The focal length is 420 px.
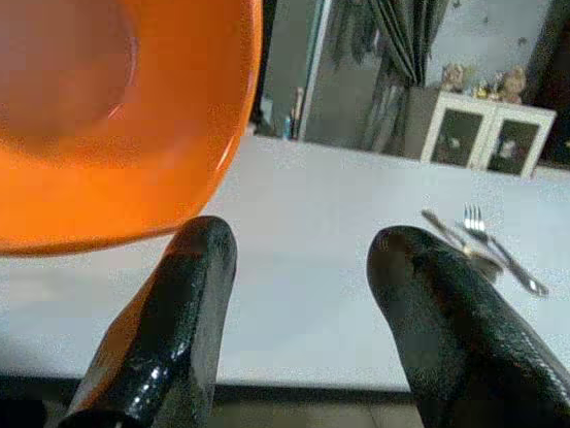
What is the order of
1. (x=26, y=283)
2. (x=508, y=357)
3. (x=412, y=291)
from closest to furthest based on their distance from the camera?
(x=508, y=357), (x=412, y=291), (x=26, y=283)

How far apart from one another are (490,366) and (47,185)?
0.17m

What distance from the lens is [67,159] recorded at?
18.6cm

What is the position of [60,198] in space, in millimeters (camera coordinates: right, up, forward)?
(-92, 6, 168)

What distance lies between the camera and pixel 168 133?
20.0 centimetres

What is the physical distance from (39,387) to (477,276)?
0.19m

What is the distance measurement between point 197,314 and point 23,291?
22.3cm

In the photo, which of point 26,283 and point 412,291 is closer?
point 412,291

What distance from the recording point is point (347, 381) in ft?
0.73

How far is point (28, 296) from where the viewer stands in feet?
0.77

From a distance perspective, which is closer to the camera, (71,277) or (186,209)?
(186,209)

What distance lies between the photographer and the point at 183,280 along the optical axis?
6.9cm

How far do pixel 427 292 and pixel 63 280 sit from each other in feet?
0.80

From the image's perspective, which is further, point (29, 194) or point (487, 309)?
point (29, 194)

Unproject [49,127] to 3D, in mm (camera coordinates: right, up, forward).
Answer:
(-108, 40, 189)

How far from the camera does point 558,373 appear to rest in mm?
58

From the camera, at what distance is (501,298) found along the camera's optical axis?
0.227ft

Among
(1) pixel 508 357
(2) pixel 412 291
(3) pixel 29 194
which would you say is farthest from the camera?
(3) pixel 29 194

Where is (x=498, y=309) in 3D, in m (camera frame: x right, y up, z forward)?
(0.033, -0.015, 0.066)

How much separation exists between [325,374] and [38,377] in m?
0.14

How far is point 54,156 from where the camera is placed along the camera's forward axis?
0.18 meters

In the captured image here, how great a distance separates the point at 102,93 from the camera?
0.657 ft

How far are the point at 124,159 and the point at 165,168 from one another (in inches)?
0.86
